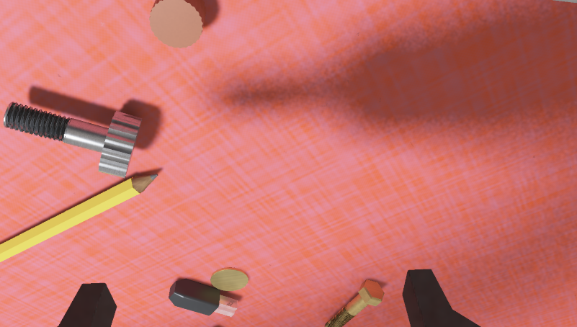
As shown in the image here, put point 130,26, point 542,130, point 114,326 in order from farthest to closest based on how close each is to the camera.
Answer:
point 114,326 > point 542,130 > point 130,26

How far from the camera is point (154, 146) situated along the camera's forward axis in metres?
0.223

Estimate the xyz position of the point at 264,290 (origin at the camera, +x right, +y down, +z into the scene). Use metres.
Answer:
(-0.017, 0.090, 0.315)

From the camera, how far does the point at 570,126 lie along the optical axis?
0.755 ft

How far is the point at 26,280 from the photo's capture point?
291mm

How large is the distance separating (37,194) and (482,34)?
0.236m

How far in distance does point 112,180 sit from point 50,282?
11.2 cm

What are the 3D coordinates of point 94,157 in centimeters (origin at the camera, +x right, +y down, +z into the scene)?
(-9.9, -0.3, 22.6)

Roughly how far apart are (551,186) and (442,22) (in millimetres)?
135

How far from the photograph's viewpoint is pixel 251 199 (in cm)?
25.2

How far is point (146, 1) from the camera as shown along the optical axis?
175mm

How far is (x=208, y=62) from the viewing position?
19.4cm

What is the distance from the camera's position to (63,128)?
191 millimetres

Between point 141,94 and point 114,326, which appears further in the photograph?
point 114,326

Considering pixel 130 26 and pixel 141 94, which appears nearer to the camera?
pixel 130 26

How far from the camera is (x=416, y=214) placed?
0.885 feet

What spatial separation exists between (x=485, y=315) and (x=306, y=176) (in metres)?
0.220
